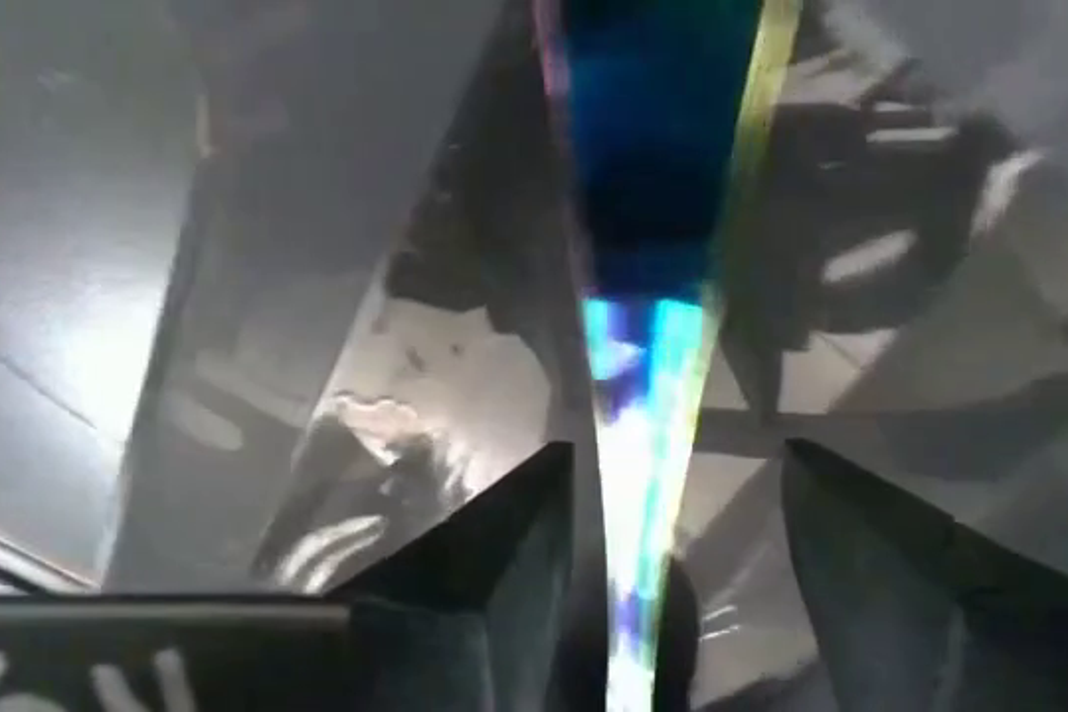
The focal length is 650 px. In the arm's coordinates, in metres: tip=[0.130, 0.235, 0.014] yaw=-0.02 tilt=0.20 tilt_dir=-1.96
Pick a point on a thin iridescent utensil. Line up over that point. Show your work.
Thin iridescent utensil: at (647, 297)
Going straight down, the gripper lands at: (677, 416)
Gap right in the picture ≈ -0.006 m
Gap up in the picture ≈ 0.029 m
Picture right, in the arm's axes = (cos(yaw), sin(yaw)) = (cos(-0.02), sin(-0.02)) = (1.000, -0.020)
Picture up, in the arm's axes = (-sin(yaw), cos(yaw)) = (0.020, 1.000)
Move = gap right · picture right + gap up · picture up = -0.006 · (1.000, -0.020) + 0.029 · (0.020, 1.000) = (-0.005, 0.029) m
New position = tip + move = (0.130, 0.235) + (-0.005, 0.029) = (0.125, 0.264) m
Length of the move = √((-0.005)² + 0.029²) = 0.029 m
Lined up to begin with (within 0.02 m)? 0.029 ≥ 0.02, so no
